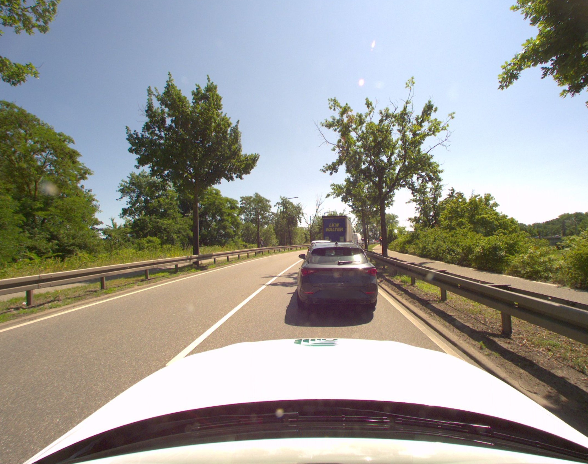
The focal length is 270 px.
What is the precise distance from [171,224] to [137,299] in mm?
27104

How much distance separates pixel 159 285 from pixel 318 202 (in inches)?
1688

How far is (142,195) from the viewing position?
32.0 m

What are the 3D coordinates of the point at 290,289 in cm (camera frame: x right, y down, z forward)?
(-8, 174, 818)

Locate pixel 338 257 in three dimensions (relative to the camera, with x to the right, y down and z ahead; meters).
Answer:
(0.88, 0.50, 5.13)

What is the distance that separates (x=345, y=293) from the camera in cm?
498

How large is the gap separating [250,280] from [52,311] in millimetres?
5423

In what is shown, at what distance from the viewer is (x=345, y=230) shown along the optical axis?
91.0 ft

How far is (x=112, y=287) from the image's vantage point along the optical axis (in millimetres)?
8667

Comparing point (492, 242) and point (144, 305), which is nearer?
point (144, 305)

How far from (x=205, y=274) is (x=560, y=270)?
1257 cm

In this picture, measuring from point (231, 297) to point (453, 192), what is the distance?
95.2ft

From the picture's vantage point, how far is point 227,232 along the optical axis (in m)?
42.9

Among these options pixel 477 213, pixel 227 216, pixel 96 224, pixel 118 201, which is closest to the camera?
pixel 477 213

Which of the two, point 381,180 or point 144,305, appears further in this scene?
point 381,180

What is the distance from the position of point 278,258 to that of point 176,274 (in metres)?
11.2

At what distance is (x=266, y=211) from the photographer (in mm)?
64415

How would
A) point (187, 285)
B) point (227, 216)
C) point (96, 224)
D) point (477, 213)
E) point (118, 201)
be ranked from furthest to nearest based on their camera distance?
point (227, 216) > point (118, 201) > point (96, 224) > point (477, 213) > point (187, 285)

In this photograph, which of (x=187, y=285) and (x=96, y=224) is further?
(x=96, y=224)

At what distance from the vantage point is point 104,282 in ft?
33.3

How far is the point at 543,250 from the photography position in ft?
24.9

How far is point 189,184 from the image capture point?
48.4 feet

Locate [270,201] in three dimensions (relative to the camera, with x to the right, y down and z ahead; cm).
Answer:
(-535, -718, 6499)
